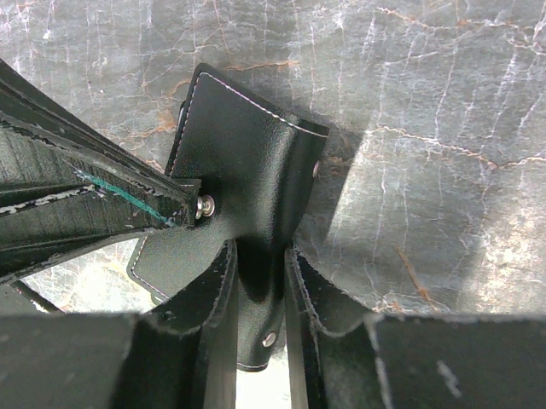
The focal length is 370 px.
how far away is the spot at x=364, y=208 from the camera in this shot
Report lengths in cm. 14
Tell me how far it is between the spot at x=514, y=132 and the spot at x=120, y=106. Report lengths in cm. 18
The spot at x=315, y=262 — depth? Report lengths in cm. 15
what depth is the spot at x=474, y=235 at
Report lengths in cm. 12
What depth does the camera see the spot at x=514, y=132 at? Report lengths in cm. 12
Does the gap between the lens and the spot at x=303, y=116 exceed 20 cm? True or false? False
